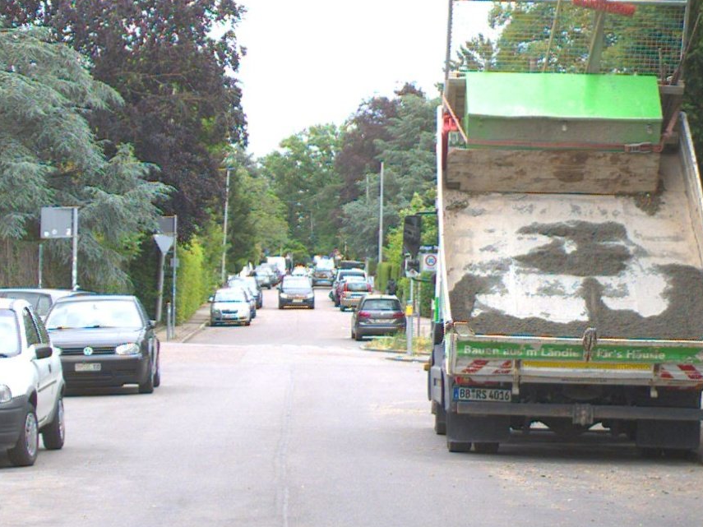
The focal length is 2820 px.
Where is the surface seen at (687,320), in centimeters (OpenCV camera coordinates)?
(303, 51, 2535)

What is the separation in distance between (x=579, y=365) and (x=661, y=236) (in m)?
2.56

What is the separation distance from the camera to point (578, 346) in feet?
80.4

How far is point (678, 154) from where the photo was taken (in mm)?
27005

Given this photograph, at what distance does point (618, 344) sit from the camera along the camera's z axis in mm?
24344

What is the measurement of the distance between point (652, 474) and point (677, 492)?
226 centimetres

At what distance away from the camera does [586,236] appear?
2655 centimetres

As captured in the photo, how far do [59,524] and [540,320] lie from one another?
8.03 metres

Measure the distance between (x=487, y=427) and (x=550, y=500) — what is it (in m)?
5.15

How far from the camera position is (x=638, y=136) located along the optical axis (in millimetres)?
26948

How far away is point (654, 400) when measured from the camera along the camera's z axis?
2497 centimetres

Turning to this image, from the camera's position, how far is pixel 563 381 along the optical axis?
2474 centimetres

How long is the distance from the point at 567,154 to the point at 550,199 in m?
0.47

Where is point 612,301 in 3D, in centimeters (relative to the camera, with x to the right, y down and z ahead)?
(238, 34, 2569)

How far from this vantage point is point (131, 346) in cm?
3940

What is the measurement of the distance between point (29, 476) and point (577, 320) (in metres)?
5.57

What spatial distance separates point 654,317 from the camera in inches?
1000

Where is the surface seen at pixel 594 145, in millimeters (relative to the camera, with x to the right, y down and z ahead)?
(2318, -1113, 27009)
